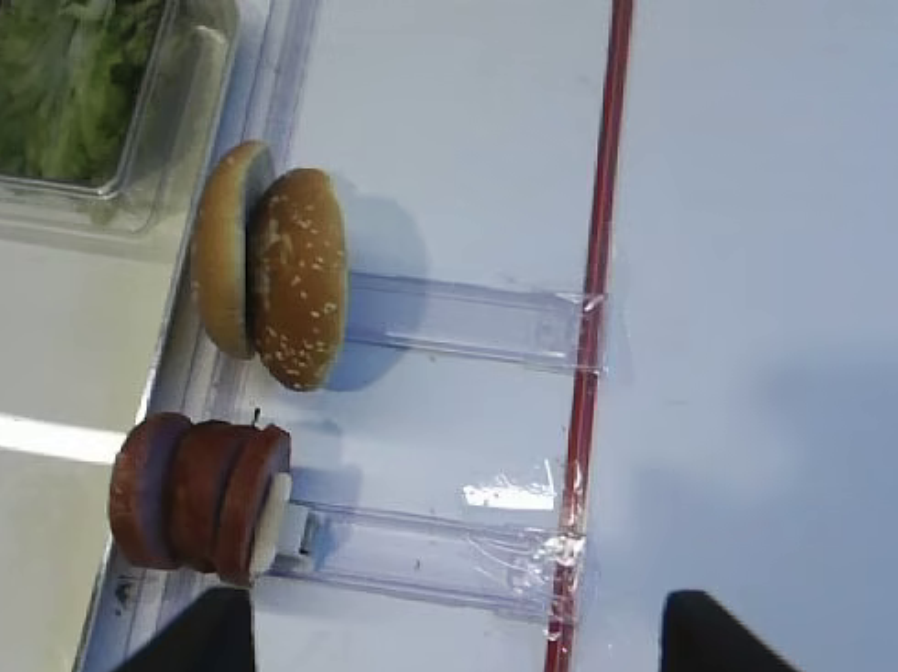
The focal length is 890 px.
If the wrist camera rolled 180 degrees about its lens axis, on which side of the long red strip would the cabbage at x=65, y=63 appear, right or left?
right

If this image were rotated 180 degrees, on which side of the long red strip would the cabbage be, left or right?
right

